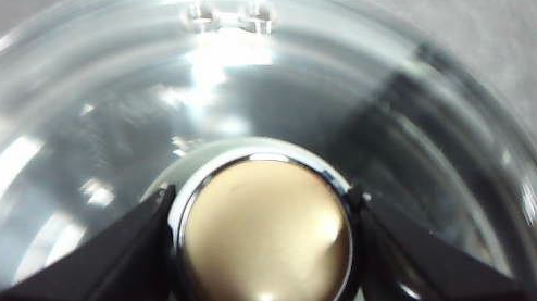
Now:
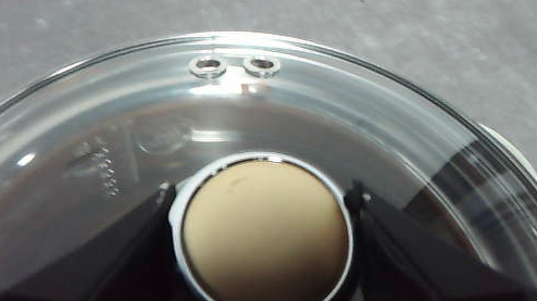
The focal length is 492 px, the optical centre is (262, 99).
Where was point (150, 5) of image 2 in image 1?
out of view
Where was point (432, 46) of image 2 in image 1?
out of view
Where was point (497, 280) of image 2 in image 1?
on the gripper
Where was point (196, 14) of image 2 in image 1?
out of view
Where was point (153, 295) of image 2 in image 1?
on the gripper
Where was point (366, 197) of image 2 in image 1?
on the gripper
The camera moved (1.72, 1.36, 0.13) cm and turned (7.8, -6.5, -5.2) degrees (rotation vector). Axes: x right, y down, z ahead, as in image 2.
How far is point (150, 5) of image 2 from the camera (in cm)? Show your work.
Match in image 1: out of view, so can't triangulate
Depth by eye ~ 44.8 cm
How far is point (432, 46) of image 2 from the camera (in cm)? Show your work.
Match in image 1: out of view, so can't triangulate
Depth by eye ~ 44.4 cm
